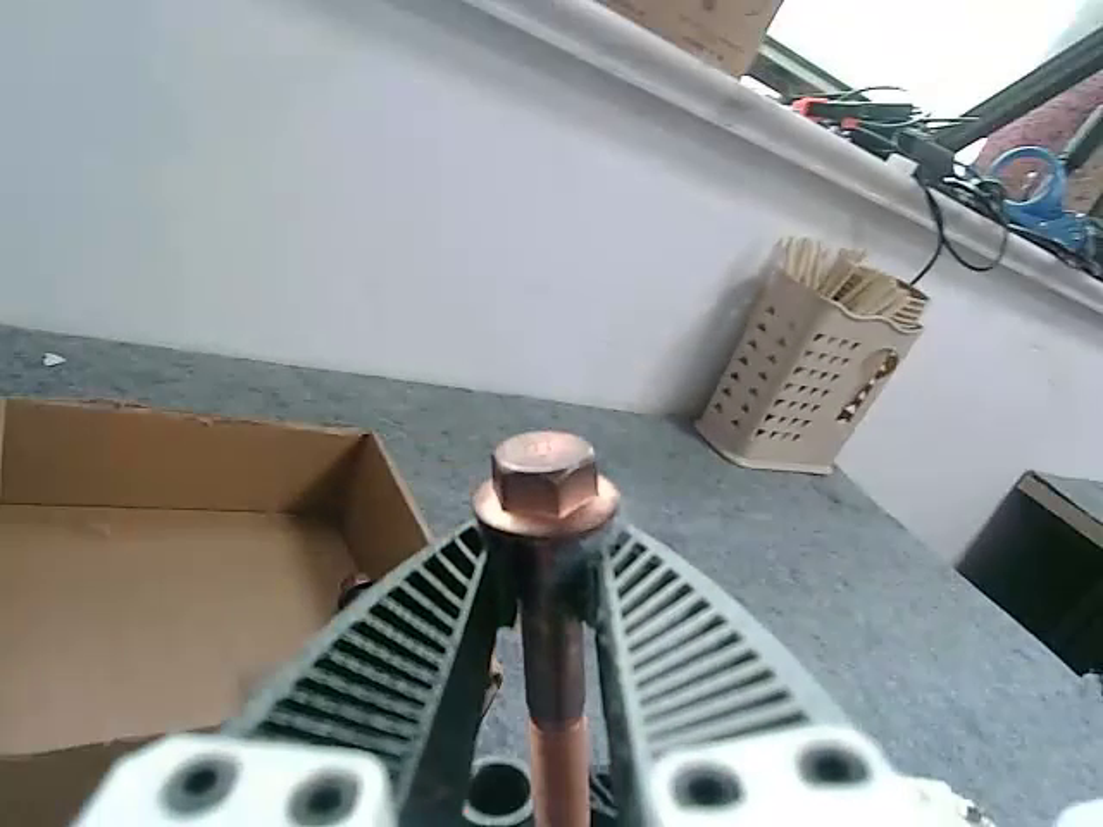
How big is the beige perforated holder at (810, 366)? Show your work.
Actual span ≈ 15.2 cm
Opposite edges: (764, 467), (842, 309)
Span in pixels = √((842 − 764)² + (467 − 309)²) = 176 px
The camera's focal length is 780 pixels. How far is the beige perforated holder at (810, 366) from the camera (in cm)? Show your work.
Distance = focal length × actual span / span in pixels = 780 × 15.2 / 176 = 67.4 cm
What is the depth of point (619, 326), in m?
0.609
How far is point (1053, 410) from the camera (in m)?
0.941
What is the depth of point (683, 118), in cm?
53.1
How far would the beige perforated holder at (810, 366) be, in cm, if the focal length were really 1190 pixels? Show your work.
Distance = focal length × actual span / span in pixels = 1190 × 15.2 / 176 = 102.8 cm
